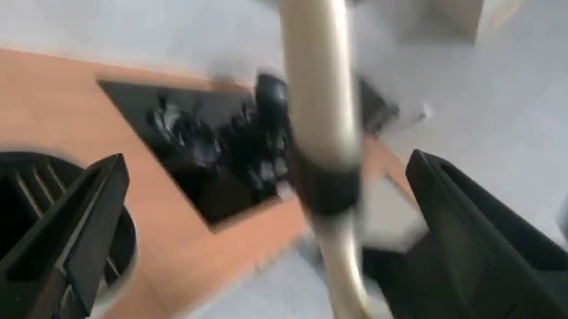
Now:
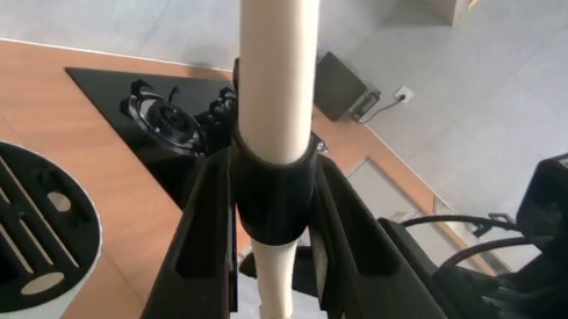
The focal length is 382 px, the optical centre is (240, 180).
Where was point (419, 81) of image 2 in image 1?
[439, 98]
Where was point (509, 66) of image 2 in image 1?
[533, 85]
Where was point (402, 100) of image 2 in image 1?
[422, 118]
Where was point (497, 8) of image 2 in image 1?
[521, 27]
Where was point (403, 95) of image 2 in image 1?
[423, 113]
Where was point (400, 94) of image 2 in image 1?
[420, 112]
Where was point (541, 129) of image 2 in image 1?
[566, 149]
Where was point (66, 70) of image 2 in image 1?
[98, 82]
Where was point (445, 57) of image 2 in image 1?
[467, 75]
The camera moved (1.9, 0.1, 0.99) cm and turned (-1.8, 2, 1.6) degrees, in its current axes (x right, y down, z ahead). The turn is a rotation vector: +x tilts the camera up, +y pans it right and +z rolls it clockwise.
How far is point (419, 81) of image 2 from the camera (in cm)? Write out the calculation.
Same point in image 1: (439, 98)
Lens distortion: small
With the camera's turn undone = (439, 98) rotated by (1.8, -2, -1.6) degrees = (421, 82)
Shift in x = 421 - 419 = 2 px, too small to triangulate
Estimated depth ≈ 161.6 cm
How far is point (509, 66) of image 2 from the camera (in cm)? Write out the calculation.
Same point in image 1: (533, 85)
Lens distortion: small
With the camera's turn undone = (533, 85) rotated by (1.8, -2, -1.6) degrees = (512, 67)
Shift in x = 512 - 509 = 3 px, too small to triangulate
Estimated depth ≈ 144.3 cm
